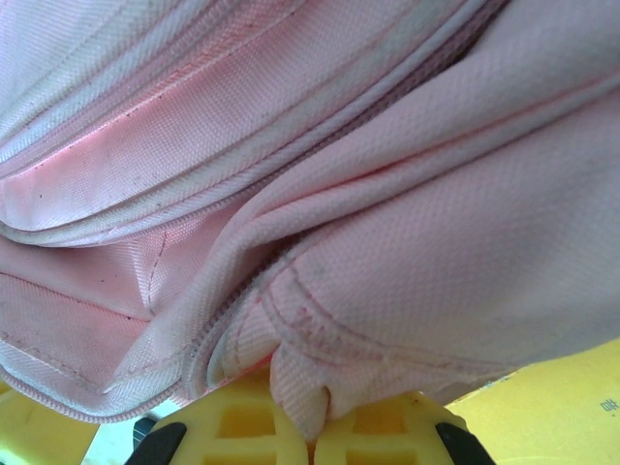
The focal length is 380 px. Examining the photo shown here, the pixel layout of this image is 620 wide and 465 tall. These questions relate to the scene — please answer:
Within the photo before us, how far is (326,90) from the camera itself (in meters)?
0.068

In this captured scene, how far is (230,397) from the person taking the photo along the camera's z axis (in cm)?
7.0

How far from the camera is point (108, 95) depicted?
3.32 inches

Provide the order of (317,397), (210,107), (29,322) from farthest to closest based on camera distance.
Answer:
(29,322) → (210,107) → (317,397)

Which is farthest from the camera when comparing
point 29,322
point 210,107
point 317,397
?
point 29,322

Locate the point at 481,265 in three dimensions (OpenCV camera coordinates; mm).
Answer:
(24, 4, 54)

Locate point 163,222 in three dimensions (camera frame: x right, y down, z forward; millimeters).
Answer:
(-36, -3, 93)

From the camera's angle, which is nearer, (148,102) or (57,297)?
(148,102)

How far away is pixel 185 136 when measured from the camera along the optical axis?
82mm

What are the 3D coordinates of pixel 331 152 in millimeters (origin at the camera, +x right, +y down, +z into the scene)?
(3, -13, 61)

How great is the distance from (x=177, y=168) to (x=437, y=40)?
57 mm

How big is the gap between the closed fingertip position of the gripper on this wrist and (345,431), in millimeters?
33

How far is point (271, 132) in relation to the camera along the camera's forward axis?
0.241 feet

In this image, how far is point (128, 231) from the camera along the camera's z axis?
9.8 cm

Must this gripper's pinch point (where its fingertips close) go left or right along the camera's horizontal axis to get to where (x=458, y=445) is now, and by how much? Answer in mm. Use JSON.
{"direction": "right", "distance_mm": 22}

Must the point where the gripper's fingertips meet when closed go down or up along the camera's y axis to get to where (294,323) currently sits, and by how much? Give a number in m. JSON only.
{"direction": "up", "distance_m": 0.022}

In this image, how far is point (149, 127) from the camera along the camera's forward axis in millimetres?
87

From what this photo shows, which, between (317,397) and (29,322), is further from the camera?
(29,322)

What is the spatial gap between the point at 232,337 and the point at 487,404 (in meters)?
0.103

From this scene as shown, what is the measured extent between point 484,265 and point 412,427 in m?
0.029

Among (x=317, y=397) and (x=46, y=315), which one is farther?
(x=46, y=315)

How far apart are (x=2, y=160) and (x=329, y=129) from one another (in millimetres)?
97

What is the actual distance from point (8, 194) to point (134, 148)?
59mm

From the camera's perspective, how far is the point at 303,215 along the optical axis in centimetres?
6.1

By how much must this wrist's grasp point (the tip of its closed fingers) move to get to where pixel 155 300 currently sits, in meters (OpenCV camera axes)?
(-0.042, -0.018, 0.007)

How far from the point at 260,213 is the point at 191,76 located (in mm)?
36

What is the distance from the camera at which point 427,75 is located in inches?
2.54
